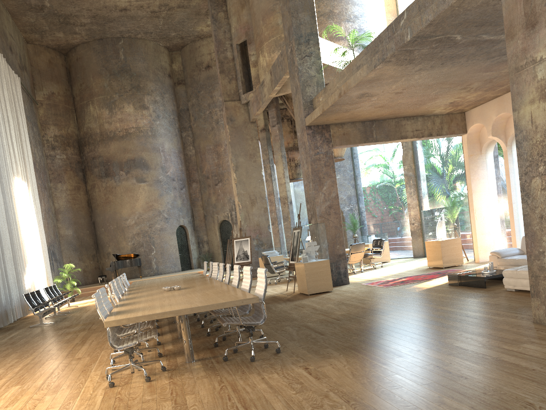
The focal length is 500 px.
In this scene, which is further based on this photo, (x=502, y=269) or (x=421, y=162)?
(x=421, y=162)

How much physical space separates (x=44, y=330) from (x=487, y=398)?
1028cm

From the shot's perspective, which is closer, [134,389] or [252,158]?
[134,389]

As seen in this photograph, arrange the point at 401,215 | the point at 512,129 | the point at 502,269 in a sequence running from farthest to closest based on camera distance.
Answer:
the point at 401,215 → the point at 512,129 → the point at 502,269

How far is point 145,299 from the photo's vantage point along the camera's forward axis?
267 inches

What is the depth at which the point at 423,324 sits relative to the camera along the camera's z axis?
6.33 m

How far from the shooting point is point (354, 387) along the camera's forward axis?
13.5 ft

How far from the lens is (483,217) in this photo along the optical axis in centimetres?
1317

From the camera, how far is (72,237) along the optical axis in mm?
23854

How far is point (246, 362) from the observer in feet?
18.2

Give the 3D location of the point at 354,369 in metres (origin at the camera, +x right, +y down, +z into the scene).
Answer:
(0.79, 1.58, 4.70)

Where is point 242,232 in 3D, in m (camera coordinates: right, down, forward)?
(-1.11, 1.01, 18.66)

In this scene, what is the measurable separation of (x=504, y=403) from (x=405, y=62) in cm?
629

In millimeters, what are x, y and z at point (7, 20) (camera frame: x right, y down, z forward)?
(-10257, -7035, 20581)

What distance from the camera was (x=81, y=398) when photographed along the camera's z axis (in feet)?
16.1

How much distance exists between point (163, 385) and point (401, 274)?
887 centimetres

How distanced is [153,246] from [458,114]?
15.7 m

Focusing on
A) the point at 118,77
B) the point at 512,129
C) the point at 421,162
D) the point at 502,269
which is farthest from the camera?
the point at 421,162

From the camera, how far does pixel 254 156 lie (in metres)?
19.0

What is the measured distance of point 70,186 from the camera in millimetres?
24287

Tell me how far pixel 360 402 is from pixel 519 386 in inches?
47.1

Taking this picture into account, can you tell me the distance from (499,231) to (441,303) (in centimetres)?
2713
